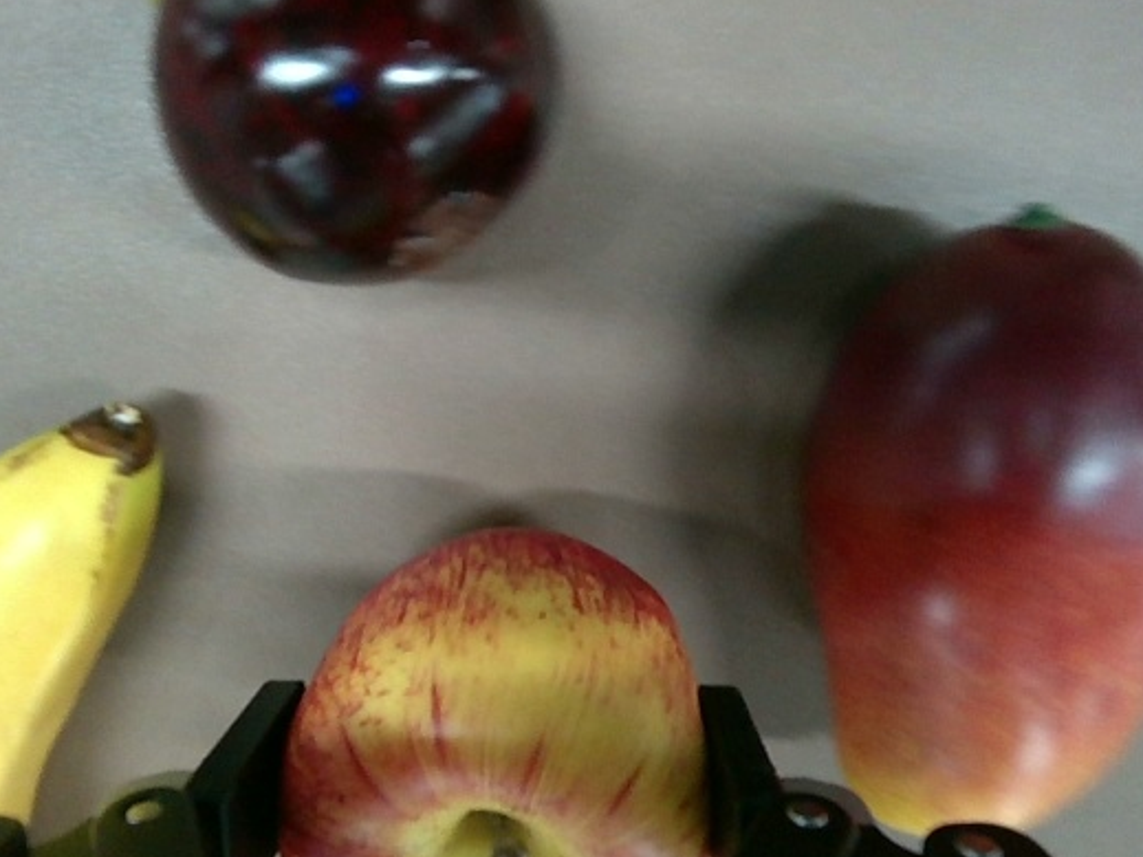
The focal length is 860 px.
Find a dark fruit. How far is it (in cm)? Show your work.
Position in the image: (353, 71)
Opposite edges: (155, 83), (556, 83)
Size in pixels = 556 - 155 = 401 px
True size ≈ 5.8 cm
Depth = focal length × true size / size in pixels = 860 × 5.8 / 401 = 12.4 cm
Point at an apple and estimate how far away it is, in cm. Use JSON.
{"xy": [490, 734], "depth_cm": 12.5}
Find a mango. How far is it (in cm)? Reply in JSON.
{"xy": [1000, 527], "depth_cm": 13.3}
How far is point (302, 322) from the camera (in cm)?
17.4
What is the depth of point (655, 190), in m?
0.170
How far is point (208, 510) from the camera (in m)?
0.183
